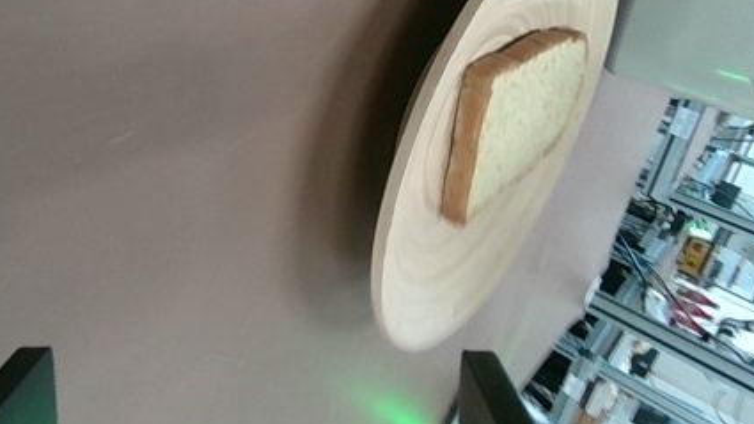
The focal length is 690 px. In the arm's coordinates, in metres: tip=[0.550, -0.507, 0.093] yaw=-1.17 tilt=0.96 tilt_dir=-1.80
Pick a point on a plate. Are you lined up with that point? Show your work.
Plate: at (430, 266)
Where the gripper would land if lowered vertically: (33, 221)
Gap right in the picture ≈ 0.226 m
Gap up in the picture ≈ -0.182 m
Picture right, in the arm's axes = (cos(yaw), sin(yaw)) = (cos(-1.17), sin(-1.17)) = (0.390, -0.921)
Picture up, in the arm's axes = (-sin(yaw), cos(yaw)) = (0.921, 0.390)
Move = gap right × picture right + gap up × picture up = 0.226 × (0.390, -0.921) + (-0.182) × (0.921, 0.390) = (-0.079, -0.279) m
Target = tip + move = (0.550, -0.507) + (-0.079, -0.279) = (0.471, -0.786) m
Distance to move = √((-0.079)² + (-0.279)²) = 0.290 m
Lined up (within 0.02 m)? 0.290 ≥ 0.02, so no
